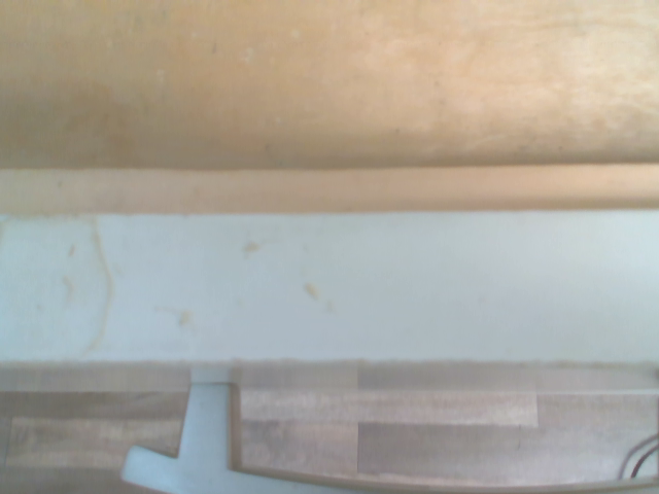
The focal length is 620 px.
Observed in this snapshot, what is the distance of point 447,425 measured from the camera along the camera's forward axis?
2.868 feet

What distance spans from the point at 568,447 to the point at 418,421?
206mm

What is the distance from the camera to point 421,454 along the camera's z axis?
2.845 ft

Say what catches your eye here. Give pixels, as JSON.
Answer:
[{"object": "handle", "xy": [207, 457]}]

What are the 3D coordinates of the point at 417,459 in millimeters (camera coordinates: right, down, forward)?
(122, 291, 866)

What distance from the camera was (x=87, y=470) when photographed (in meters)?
0.88

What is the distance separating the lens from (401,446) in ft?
2.85

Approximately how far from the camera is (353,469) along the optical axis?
2.840 ft

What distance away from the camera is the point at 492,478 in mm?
857

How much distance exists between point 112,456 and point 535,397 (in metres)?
0.60

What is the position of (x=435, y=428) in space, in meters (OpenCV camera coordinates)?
(0.148, 0.251, 0.874)

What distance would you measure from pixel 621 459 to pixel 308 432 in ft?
1.41

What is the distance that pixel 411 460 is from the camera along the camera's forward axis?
0.87 metres

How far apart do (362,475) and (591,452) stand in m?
0.31

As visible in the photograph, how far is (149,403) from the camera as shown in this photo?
89.5 centimetres
